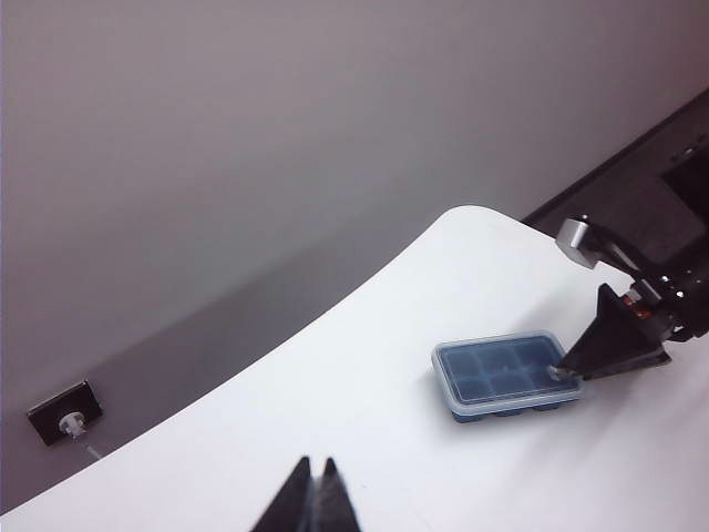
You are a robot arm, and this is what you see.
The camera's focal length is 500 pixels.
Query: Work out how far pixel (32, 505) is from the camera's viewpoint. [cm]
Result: 36.0 centimeters from the camera.
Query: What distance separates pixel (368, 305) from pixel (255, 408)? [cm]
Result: Around 15.7 centimeters, point to point.
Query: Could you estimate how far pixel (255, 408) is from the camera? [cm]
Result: 42.4 centimeters.
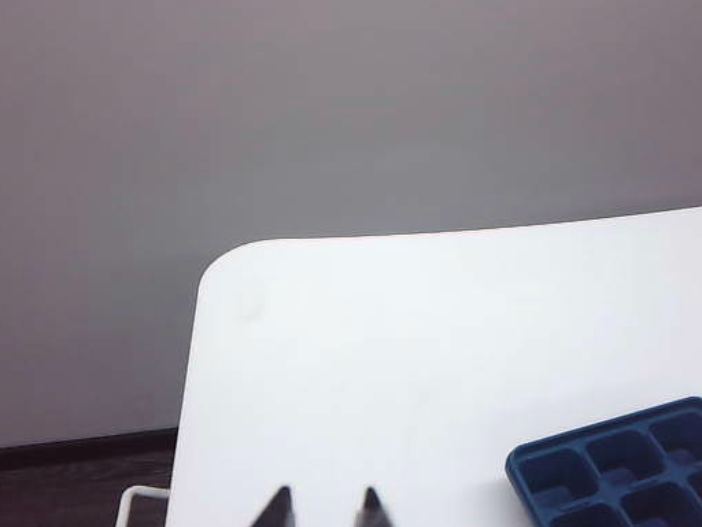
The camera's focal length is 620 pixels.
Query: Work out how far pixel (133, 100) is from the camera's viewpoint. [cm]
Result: 74.6 centimeters from the camera.
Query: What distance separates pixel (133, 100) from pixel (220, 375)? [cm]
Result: Around 48.6 centimeters, point to point.
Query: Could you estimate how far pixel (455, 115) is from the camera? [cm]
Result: 78.6 centimeters.
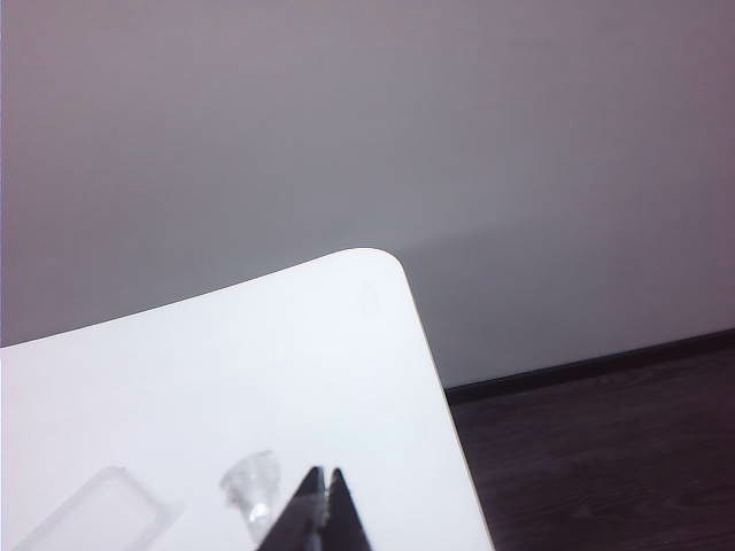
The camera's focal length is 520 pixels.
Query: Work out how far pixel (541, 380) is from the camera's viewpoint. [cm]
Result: 120.4 centimeters from the camera.
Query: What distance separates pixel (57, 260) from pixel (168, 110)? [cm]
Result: Around 31.0 centimeters, point to point.
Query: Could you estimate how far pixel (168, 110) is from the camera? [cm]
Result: 67.9 centimeters.
